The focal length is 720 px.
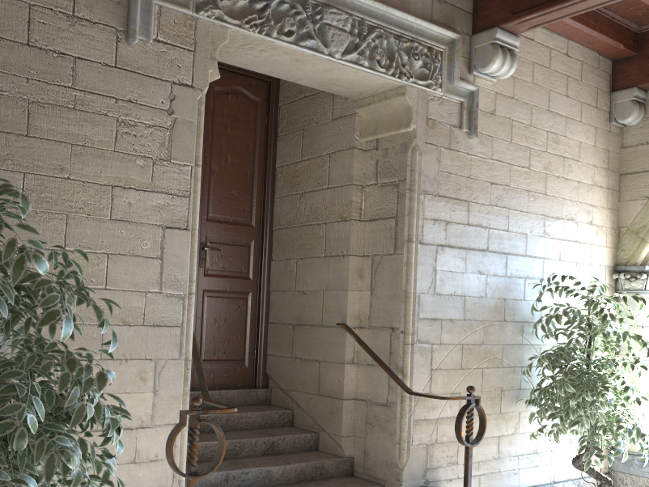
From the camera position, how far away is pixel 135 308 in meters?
2.82

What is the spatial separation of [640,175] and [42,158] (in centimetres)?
403

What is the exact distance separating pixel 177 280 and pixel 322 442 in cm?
168

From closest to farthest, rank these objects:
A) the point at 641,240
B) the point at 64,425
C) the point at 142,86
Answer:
the point at 64,425 < the point at 142,86 < the point at 641,240

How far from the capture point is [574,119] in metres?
4.85

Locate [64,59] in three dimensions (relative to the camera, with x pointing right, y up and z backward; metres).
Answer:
(-0.98, 0.69, -2.69)

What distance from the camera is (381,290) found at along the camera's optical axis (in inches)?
156

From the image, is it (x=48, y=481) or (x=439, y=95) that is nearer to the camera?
(x=48, y=481)

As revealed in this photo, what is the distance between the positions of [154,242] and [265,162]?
192 centimetres

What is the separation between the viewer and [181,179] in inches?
117

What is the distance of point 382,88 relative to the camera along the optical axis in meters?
3.93

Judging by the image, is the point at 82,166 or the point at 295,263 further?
the point at 295,263

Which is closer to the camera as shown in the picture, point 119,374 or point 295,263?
point 119,374

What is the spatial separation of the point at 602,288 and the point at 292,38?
8.13 ft

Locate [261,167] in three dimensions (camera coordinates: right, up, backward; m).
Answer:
(-0.41, 0.50, -4.69)

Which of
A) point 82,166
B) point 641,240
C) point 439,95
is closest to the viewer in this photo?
point 82,166

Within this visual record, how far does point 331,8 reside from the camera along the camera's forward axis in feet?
11.5

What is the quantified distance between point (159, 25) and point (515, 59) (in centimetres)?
212

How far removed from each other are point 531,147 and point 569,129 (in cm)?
44

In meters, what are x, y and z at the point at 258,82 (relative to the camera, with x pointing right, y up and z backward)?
(-0.43, 1.04, -4.71)

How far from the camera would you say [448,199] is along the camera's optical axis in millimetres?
4033

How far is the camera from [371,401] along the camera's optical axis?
3.95m

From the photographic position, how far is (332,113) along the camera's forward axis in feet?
14.2
